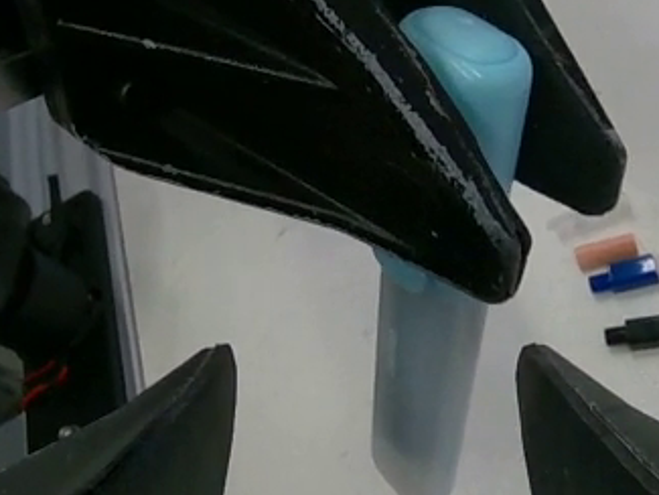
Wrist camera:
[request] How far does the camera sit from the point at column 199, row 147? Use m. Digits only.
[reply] 0.132
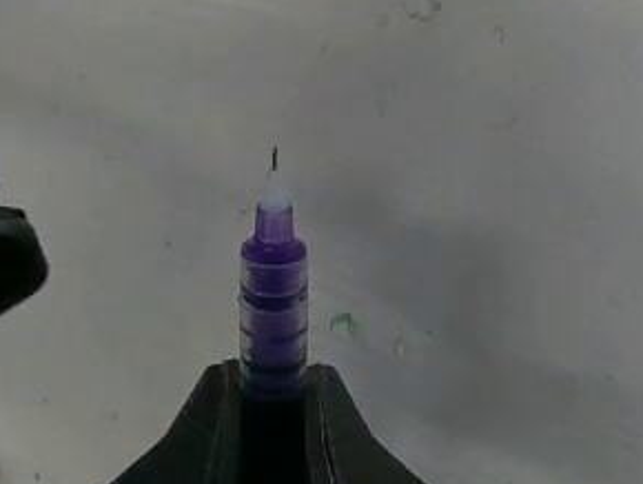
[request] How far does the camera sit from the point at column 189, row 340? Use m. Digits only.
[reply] 0.202
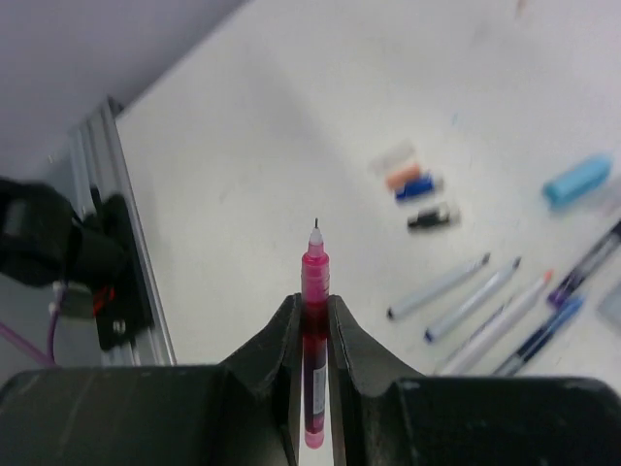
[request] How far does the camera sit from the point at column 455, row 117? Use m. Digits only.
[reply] 0.347
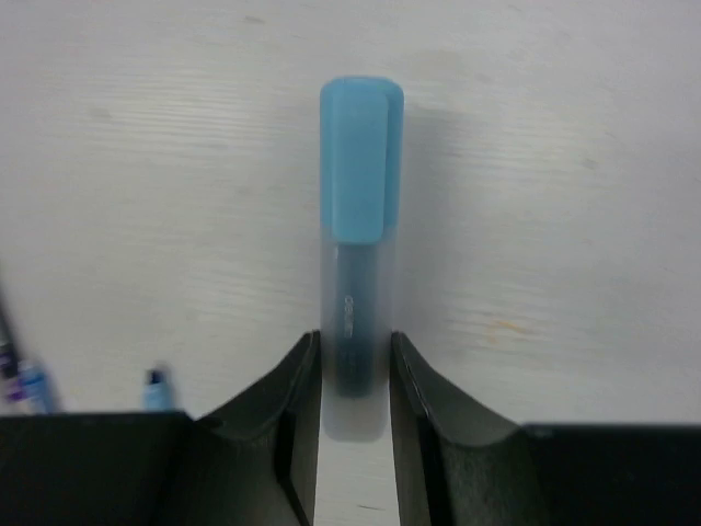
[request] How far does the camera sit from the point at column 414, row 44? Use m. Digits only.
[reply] 0.153
